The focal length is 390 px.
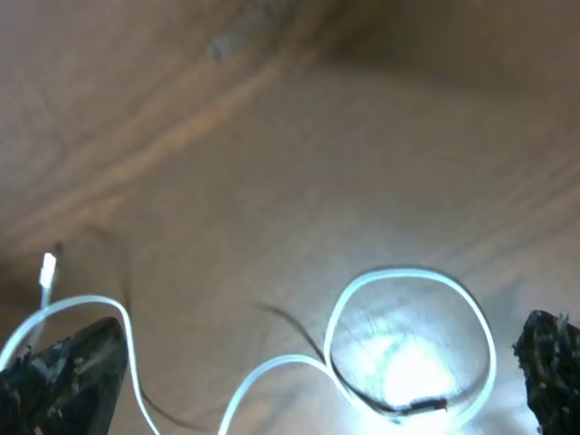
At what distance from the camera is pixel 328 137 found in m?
0.247

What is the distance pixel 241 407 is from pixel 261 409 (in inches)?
0.63

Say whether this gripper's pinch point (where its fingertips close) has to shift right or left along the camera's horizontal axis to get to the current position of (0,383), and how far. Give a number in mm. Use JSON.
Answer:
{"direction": "left", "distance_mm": 53}

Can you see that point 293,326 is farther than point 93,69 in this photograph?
No

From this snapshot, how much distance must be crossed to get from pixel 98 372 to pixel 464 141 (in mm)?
214

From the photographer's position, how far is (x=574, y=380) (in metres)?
0.069

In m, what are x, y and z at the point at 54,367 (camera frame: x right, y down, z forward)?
(-0.042, 0.027, 0.073)

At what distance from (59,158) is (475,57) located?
0.298m

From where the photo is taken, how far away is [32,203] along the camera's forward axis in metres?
0.320

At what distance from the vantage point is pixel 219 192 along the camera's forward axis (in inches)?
10.74

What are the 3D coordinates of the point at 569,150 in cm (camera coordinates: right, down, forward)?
(15.7, -3.8, 20.8)

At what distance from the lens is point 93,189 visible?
0.990ft

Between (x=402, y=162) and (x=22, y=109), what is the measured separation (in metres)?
0.289

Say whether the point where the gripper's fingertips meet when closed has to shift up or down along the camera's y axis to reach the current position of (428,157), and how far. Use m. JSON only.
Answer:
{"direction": "up", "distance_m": 0.070}

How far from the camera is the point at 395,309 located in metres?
0.247

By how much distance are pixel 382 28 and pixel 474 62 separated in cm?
5.7

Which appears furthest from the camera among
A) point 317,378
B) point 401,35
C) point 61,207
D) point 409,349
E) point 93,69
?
point 61,207

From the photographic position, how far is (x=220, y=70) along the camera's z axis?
0.861ft

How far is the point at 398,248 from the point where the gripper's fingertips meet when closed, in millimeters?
161

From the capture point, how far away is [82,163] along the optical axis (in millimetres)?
302

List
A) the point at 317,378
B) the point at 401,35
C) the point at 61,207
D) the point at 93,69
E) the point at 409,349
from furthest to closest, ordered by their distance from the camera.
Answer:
the point at 61,207 > the point at 93,69 > the point at 317,378 > the point at 409,349 > the point at 401,35

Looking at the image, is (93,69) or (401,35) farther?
(93,69)

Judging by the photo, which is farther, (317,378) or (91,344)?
(317,378)

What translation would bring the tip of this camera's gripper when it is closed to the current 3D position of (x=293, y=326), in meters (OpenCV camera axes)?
(-0.003, 0.040, 0.174)

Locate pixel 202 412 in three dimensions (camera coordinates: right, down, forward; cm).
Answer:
(-6.5, 14.7, 29.8)

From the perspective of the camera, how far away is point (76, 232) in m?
0.311

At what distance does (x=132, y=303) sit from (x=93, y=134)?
0.129m
